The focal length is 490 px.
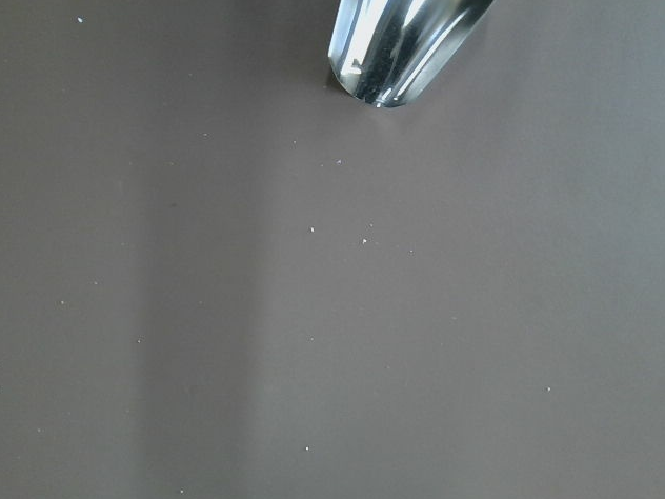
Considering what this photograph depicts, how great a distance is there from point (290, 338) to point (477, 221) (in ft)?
0.555

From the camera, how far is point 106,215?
37.1cm

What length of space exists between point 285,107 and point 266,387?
0.218 metres

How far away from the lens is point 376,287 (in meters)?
0.375

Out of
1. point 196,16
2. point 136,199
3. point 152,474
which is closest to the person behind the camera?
point 196,16

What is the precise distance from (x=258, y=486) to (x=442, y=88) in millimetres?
348

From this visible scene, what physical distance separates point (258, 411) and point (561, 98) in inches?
13.04

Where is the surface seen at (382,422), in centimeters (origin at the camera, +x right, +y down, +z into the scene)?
(4.0, 14.0, 39.3)

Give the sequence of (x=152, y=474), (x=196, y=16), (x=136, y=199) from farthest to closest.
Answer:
(x=152, y=474), (x=136, y=199), (x=196, y=16)

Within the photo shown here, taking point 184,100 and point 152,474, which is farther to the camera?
point 152,474

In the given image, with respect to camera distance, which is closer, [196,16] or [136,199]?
[196,16]

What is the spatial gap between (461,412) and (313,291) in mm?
154

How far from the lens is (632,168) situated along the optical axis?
356mm

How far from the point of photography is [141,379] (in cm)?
39.2

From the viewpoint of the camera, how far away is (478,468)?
15.68 inches

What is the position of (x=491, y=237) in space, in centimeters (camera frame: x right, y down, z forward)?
(12.0, -0.9, 36.7)

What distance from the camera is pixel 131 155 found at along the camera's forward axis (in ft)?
1.191

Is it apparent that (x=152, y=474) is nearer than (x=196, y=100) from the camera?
No

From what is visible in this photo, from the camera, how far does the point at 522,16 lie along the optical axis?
1.117ft

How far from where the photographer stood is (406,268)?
0.372 meters

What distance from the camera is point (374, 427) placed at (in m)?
0.394

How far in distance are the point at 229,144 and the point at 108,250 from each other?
125 mm

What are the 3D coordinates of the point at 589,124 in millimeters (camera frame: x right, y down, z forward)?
(186, -90, 352)
